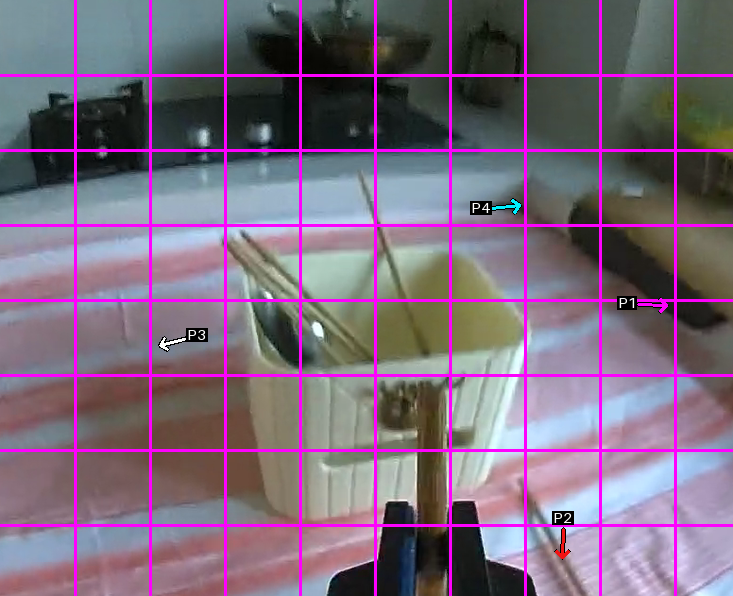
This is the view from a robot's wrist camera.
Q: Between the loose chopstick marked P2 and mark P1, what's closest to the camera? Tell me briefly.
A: Closer: the loose chopstick marked P2
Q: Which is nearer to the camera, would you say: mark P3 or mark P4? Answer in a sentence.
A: Mark P3 is closer.
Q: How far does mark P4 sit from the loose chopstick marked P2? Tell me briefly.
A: Roughly 0.590 metres in a straight line.
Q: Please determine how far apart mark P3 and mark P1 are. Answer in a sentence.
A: That's roughly 0.520 metres.
